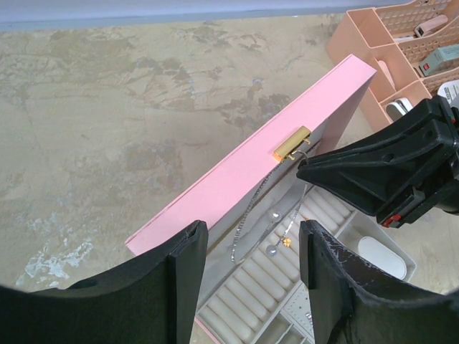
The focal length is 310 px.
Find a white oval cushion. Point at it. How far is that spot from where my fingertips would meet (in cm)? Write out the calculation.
Where the fingertips would meet: at (257, 227), depth: about 14.8 cm
White oval cushion: at (373, 251), depth: about 37.6 cm
Forward = object depth - fingertip depth = 37.6 - 14.8 = 22.8 cm
Right of the fingertips: about 13.0 cm
Down from the fingertips: about 6.8 cm
Straight-line distance = sqrt(forward^2 + right^2 + down^2) = sqrt(22.8^2 + 13.0^2 + 6.8^2) = 27.1 cm
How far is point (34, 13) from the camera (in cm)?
45.2
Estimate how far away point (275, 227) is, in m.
0.368
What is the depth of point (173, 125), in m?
0.453
